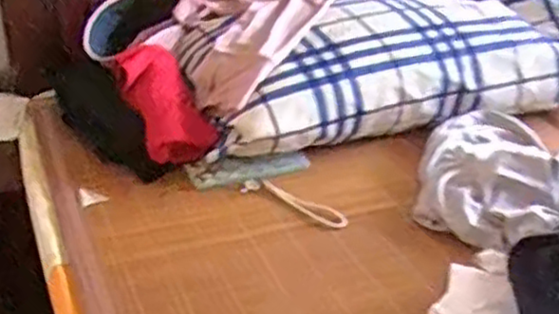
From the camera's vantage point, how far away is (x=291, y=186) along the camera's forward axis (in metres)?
0.91

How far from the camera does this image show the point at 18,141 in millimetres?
986

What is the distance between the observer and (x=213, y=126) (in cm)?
94.2

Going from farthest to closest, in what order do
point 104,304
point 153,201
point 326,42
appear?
point 326,42
point 153,201
point 104,304

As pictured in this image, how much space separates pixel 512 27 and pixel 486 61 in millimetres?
83

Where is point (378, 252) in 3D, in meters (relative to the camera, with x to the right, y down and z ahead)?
(0.111, 0.109, 0.813)

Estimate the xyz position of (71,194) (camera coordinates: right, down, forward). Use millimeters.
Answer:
(-259, 47, 858)

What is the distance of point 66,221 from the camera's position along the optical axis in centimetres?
81.3

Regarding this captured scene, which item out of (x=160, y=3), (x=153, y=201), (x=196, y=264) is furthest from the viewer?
(x=160, y=3)

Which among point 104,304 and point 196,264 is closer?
point 104,304

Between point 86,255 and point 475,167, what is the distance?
0.48m

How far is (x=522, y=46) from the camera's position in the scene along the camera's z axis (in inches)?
41.89

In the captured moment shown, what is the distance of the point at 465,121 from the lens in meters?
0.99

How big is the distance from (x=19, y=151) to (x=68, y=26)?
0.28 metres

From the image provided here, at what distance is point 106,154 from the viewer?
94.7cm

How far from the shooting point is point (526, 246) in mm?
743

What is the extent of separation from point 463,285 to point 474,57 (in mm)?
387

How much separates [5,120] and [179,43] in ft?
0.95

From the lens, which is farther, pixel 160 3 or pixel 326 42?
pixel 160 3

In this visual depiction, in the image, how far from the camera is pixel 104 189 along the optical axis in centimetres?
88.0

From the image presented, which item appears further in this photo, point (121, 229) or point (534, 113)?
point (534, 113)

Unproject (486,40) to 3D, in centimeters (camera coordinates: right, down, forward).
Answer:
(29.1, -16.5, 104.6)

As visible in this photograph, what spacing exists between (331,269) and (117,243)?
0.801 ft
